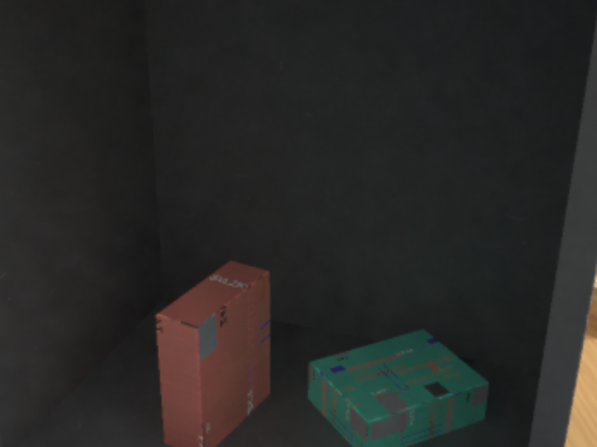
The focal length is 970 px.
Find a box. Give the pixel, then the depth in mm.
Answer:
(396, 392), 539 mm

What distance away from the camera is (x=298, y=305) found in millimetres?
651

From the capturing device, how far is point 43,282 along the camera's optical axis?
53.7cm

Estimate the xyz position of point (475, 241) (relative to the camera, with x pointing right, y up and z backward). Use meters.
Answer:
(0.108, -0.011, -0.587)

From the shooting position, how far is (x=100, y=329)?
0.607 meters

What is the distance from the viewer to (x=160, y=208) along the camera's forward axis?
65.8 cm

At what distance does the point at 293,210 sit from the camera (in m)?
0.623

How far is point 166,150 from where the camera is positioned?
2.091 feet

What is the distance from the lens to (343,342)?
63.8cm

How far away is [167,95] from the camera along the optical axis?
0.620 metres
